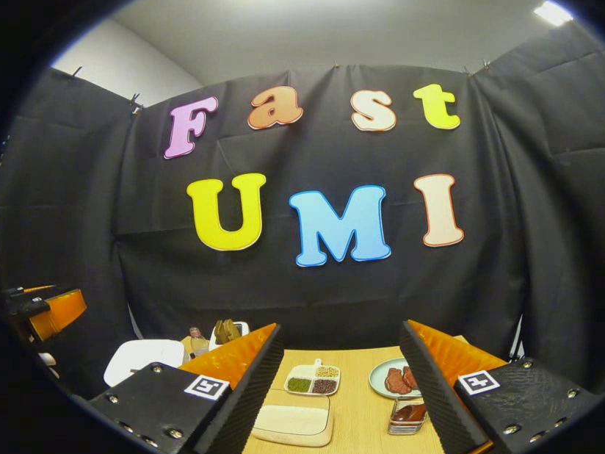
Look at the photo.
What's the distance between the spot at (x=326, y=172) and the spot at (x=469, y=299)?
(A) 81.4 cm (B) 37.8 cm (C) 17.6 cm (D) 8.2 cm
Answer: (A)
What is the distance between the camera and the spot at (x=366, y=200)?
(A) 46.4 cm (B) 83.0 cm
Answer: (B)
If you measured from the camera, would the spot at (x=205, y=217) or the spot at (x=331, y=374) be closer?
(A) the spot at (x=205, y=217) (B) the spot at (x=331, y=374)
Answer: (B)
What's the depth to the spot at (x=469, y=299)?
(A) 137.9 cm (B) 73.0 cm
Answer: (B)
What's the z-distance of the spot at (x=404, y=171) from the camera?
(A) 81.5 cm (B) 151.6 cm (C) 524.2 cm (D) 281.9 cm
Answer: (A)
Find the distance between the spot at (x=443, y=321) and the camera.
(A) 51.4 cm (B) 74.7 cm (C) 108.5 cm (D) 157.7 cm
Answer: (B)
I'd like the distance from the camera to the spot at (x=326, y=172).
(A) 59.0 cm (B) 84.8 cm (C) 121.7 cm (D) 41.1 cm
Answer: (B)
